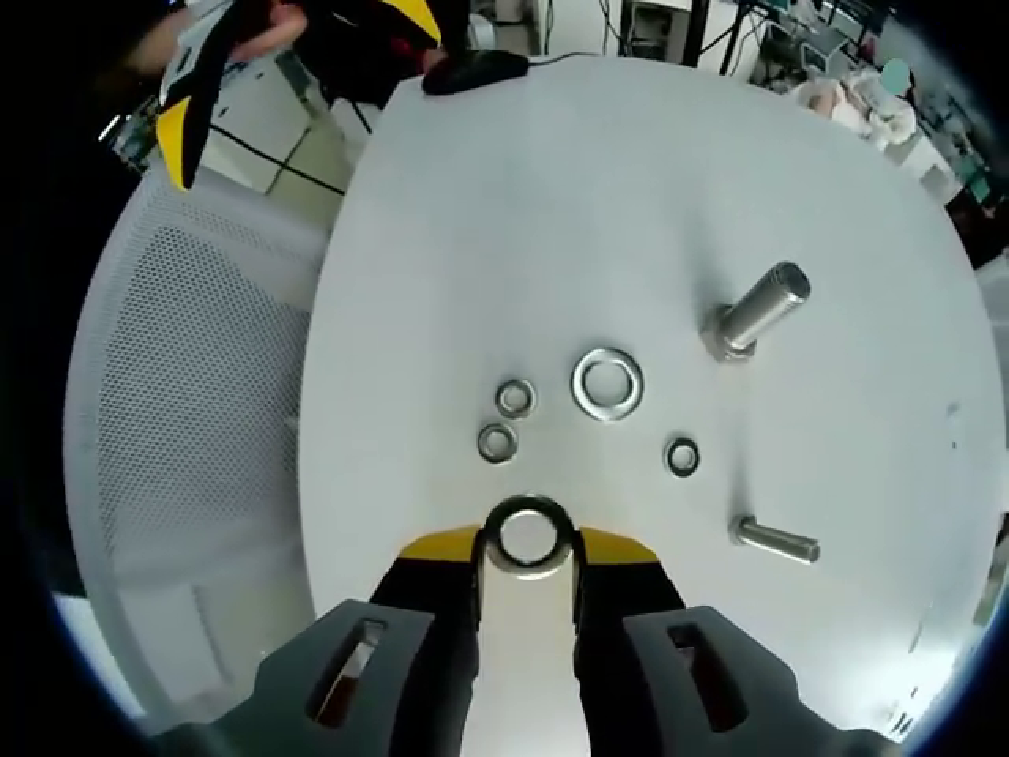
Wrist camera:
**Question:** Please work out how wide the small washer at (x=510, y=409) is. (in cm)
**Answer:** 1.9 centimetres.

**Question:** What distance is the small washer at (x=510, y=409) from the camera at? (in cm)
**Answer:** 16.3 centimetres.

